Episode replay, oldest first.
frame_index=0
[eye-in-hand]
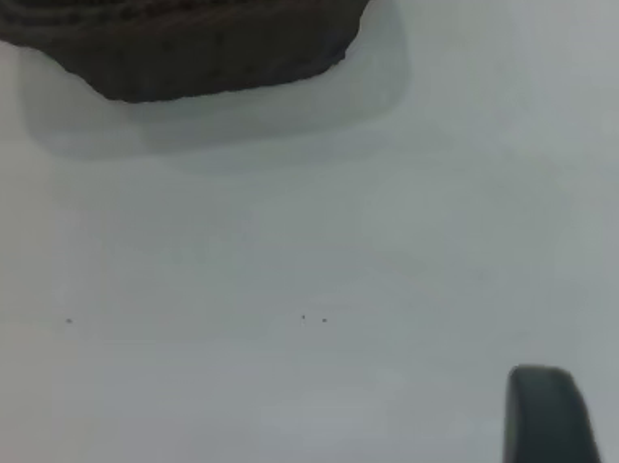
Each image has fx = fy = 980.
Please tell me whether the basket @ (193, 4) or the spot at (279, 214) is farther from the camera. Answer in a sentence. Between the basket @ (193, 4) and the spot at (279, 214), the object deeper in the scene is the spot at (279, 214).
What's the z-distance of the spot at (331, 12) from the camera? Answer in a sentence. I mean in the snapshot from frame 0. Along the camera's viewing axis, the spot at (331, 12) is 444 millimeters out.
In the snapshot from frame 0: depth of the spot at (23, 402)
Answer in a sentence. The spot at (23, 402) sits 447 millimeters from the camera.
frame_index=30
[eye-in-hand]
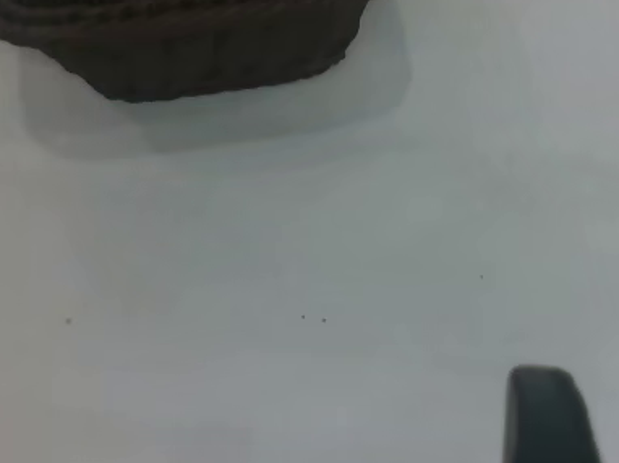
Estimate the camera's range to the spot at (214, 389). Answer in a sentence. From the viewpoint of this photo, the spot at (214, 389) is 449 millimeters away.
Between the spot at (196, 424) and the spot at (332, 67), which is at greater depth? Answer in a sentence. Of the spot at (196, 424) and the spot at (332, 67), the one farther from the camera is the spot at (332, 67).
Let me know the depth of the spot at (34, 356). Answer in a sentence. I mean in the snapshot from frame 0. From where the picture was taken, the spot at (34, 356) is about 457 millimeters away.
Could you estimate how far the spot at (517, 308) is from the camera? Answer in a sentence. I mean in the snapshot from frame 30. Along the camera's viewing axis, the spot at (517, 308) is 465 millimeters out.
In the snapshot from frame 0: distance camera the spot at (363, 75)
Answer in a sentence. From the lens, the spot at (363, 75) is about 531 millimeters away.
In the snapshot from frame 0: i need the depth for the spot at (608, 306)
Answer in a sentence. From where the picture was taken, the spot at (608, 306) is about 466 millimeters away.
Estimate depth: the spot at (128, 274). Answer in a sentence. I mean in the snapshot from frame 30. The image puts the spot at (128, 274) at a depth of 476 millimeters.
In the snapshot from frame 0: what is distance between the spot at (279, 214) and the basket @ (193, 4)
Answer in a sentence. As the crow flies, the spot at (279, 214) to the basket @ (193, 4) is 116 millimeters.
